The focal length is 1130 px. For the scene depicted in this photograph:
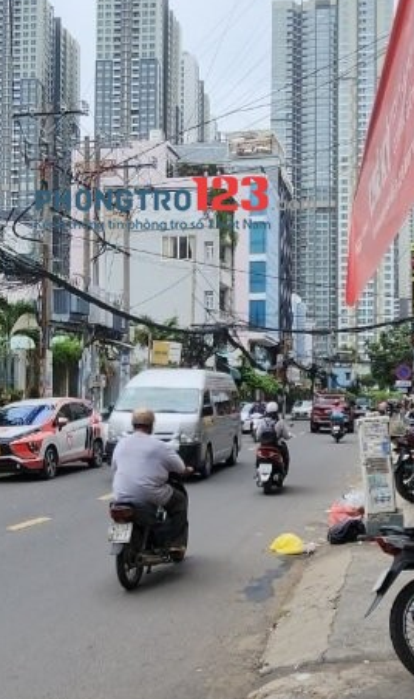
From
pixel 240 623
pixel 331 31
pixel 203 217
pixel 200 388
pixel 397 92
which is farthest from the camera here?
pixel 203 217

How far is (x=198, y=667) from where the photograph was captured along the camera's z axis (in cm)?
738

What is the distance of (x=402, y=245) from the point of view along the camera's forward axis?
66.5 m

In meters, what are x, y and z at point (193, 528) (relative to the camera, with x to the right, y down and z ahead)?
(-0.17, 2.10, 14.03)

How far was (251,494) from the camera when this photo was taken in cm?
1856

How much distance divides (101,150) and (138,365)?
54.2 ft

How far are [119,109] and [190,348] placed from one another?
20880mm

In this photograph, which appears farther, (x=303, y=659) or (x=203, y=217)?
(x=203, y=217)

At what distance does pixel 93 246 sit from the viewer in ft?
149

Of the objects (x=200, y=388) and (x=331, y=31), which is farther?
(x=331, y=31)

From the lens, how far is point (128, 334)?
50.9 meters

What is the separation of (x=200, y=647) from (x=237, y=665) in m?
0.51

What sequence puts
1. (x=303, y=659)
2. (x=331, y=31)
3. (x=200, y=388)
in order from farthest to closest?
(x=331, y=31) → (x=200, y=388) → (x=303, y=659)

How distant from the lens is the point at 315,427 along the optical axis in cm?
5067

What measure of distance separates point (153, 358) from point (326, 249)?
20.3m

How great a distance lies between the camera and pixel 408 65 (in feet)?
10.3

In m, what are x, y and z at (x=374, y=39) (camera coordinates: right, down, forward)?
(3.54, -6.50, 23.39)

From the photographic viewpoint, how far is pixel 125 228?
117 ft

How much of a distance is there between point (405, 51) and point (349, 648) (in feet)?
15.4

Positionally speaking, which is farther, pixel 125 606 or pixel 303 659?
pixel 125 606

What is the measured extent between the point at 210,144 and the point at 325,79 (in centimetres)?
4123

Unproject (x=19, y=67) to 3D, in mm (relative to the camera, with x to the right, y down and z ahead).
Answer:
(-5069, -7583, 29786)

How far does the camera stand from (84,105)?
105 feet
